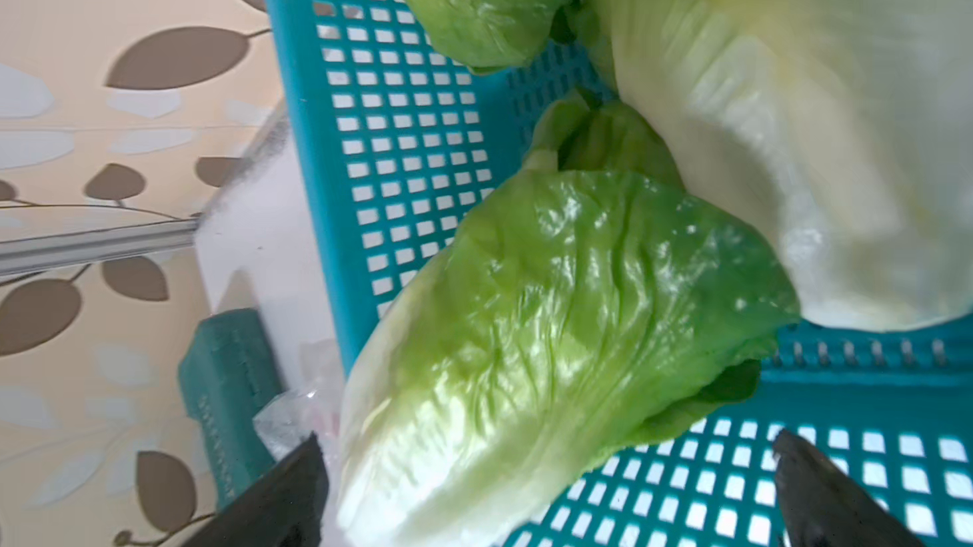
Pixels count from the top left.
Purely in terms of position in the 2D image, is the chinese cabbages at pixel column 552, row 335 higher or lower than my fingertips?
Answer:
higher
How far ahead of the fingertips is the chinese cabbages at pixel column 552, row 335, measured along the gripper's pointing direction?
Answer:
0.023 meters
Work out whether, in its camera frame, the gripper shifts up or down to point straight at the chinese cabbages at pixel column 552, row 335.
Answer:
up
